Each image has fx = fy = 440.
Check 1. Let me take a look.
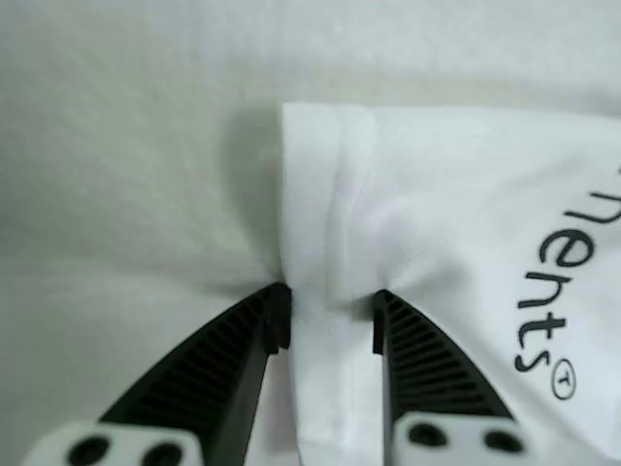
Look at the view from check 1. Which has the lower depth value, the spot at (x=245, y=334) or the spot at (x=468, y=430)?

spot at (x=468, y=430)

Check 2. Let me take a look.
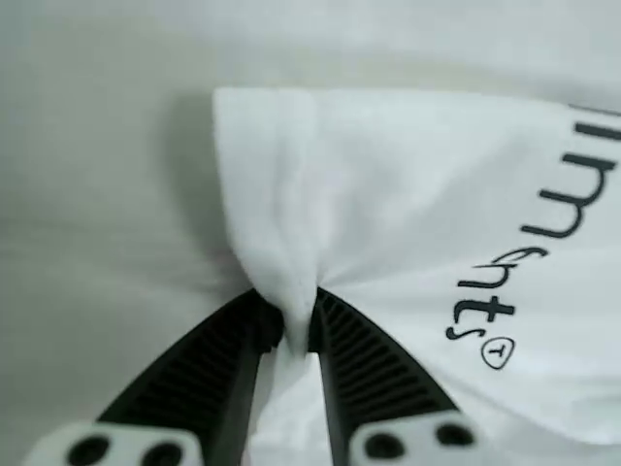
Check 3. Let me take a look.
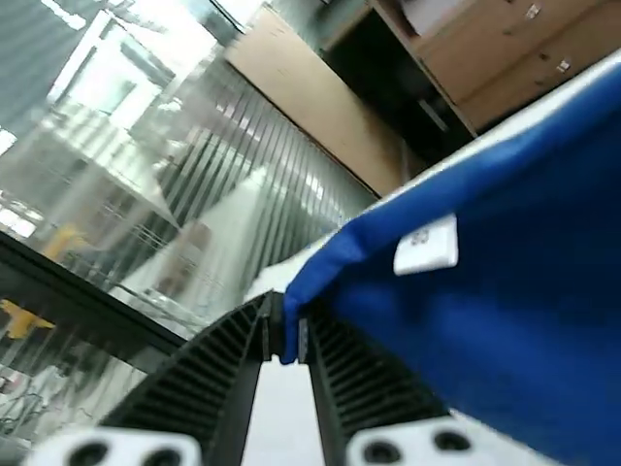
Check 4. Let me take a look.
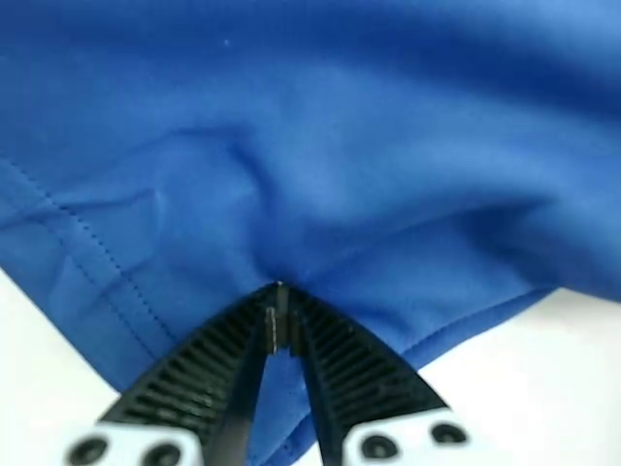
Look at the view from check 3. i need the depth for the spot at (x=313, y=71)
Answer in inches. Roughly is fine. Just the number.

59

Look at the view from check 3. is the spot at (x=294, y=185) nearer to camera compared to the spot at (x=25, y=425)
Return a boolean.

false

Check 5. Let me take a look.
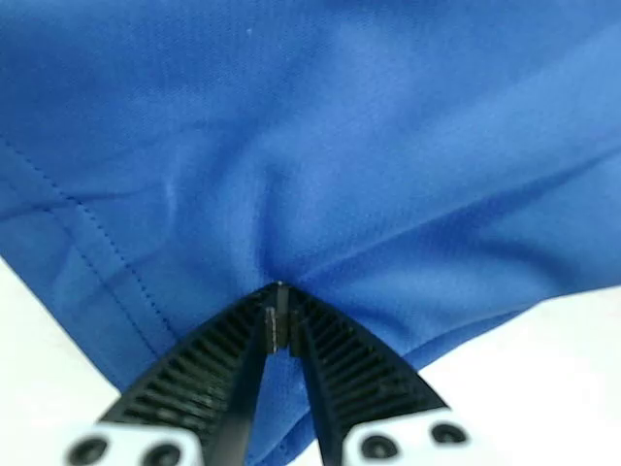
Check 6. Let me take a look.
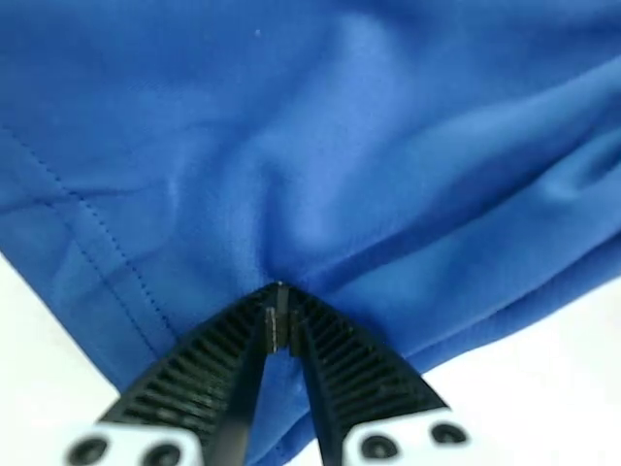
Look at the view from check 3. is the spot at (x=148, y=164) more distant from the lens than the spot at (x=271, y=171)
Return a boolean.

false

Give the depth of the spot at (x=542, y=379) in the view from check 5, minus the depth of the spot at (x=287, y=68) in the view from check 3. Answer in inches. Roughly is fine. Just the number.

-50

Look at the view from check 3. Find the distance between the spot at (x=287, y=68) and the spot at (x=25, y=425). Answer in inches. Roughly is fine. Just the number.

46

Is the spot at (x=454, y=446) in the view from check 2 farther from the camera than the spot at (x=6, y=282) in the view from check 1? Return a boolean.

false

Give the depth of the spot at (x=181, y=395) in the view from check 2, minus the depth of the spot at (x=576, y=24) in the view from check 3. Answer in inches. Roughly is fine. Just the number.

-42

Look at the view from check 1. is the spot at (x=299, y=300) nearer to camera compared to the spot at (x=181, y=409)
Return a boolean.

false

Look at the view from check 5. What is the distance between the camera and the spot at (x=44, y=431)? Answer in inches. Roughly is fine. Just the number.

6

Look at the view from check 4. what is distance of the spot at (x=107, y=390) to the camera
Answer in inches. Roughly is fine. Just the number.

5

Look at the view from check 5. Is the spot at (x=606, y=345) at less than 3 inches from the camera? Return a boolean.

false

